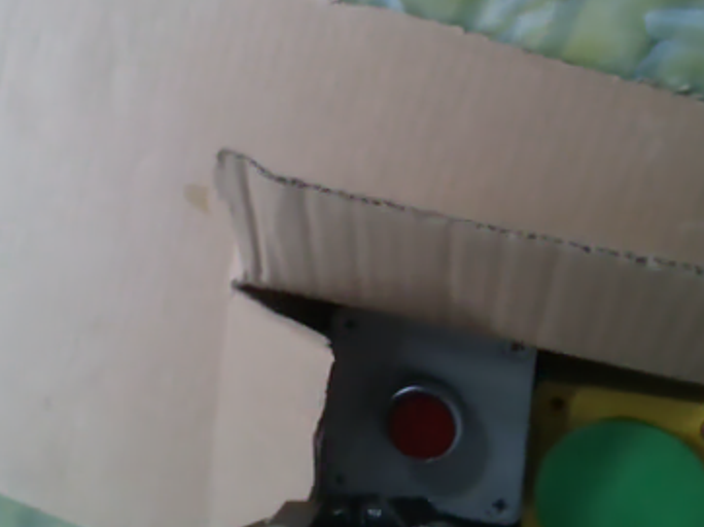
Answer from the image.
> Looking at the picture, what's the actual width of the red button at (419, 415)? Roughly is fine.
Around 0.02 m
